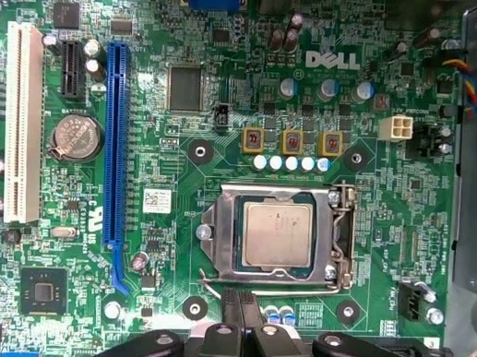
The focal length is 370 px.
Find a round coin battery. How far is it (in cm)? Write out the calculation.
Position in the image: (78, 134)
Edge pixels: (52, 134), (102, 141)
Apparent size = √((102 - 52)² + (141 - 134)²) = 50 px
True size ≈ 2.3 cm
Distance = focal length · true size / apparent size = 370 · 2.3 / 50 = 17.0 cm
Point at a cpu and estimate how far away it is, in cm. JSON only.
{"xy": [277, 232], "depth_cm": 17.1}
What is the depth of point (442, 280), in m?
0.180
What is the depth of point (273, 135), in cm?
17.4
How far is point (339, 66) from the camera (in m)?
0.175
